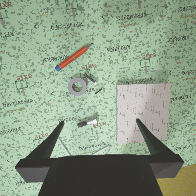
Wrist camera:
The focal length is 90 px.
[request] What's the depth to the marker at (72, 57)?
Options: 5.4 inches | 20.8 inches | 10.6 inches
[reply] 10.6 inches
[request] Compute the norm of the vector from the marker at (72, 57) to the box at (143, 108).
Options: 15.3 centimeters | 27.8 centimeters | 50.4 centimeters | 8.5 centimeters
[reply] 27.8 centimeters
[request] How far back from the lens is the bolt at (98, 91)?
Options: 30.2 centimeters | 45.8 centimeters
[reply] 30.2 centimeters
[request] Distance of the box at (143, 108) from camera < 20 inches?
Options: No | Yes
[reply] Yes
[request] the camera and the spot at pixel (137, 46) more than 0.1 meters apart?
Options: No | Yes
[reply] Yes
